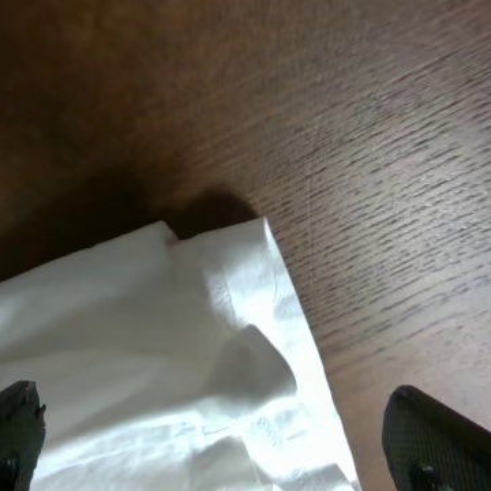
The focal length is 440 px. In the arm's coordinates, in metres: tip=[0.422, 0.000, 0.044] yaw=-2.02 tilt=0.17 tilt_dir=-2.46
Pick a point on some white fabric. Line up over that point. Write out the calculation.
White fabric: at (152, 328)
Going straight down, the gripper lands at: (190, 287)
Offset right in the image: about -0.013 m
Offset up in the image: about -0.015 m
Image right, in the arm's axes = (cos(yaw), sin(yaw)) = (cos(-2.02), sin(-2.02)) = (-0.434, -0.901)
Image up, in the arm's axes = (-sin(yaw), cos(yaw)) = (0.901, -0.434)
Move = offset right * image right + offset up * image up = -0.013 * (-0.434, -0.901) + (-0.015) * (0.901, -0.434) = (-0.008, 0.018) m
Target = tip + move = (0.422, 0.000) + (-0.008, 0.018) = (0.414, 0.018) m
Distance to move = sqrt((-0.008)^2 + 0.018^2) = 0.01970 m
Lined up before moving (within 0.02 m)? 0.01970 < 0.02, so yes
